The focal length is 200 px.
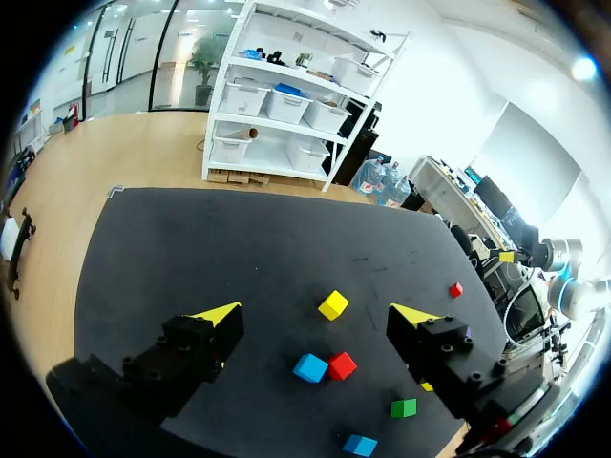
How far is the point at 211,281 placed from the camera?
0.853 feet

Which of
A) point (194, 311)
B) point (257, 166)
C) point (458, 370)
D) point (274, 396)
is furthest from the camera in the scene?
point (257, 166)

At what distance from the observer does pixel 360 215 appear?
0.532m

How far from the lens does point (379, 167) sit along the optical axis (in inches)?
78.60

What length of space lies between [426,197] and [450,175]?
94.0 cm

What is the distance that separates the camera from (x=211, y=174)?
1.414m

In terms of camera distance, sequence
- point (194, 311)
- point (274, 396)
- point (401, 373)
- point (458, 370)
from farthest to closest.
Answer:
point (401, 373) > point (194, 311) > point (274, 396) > point (458, 370)

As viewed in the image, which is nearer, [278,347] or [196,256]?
[278,347]

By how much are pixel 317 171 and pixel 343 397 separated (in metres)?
1.804

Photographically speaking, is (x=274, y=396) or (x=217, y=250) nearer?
(x=274, y=396)

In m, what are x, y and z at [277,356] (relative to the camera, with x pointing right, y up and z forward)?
(-0.050, -0.165, 0.229)

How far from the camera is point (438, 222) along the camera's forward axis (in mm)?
793

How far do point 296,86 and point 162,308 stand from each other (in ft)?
6.096

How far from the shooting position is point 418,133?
81.86 inches

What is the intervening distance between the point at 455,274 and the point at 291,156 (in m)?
1.593

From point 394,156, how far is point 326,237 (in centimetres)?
239.5

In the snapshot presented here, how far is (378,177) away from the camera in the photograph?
2062 millimetres

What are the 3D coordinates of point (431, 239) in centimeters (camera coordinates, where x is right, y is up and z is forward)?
(42.9, -2.1, 64.5)

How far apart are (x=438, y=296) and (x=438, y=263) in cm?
14.5

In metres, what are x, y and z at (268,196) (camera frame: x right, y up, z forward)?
(-0.102, 0.083, 0.434)

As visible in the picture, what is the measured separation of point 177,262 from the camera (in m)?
0.250

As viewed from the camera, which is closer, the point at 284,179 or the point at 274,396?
the point at 274,396

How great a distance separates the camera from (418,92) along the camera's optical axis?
5.394 ft
